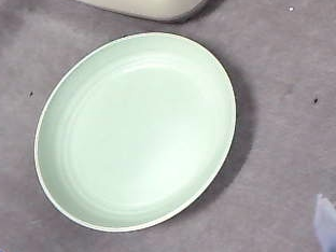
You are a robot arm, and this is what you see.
The camera sees the surface at column 93, row 205 at a depth of 438 mm.
The camera is separated from the pale green plate located at column 138, row 131 by 461 mm.
Judging by eye, the surface at column 125, row 92 is 484 mm from the camera.
Of the surface at column 237, row 188 and the surface at column 110, row 76, the camera is farther from the surface at column 110, row 76.
Comparing the surface at column 111, row 80 with the surface at column 219, row 183, the object at greater depth is the surface at column 111, row 80.
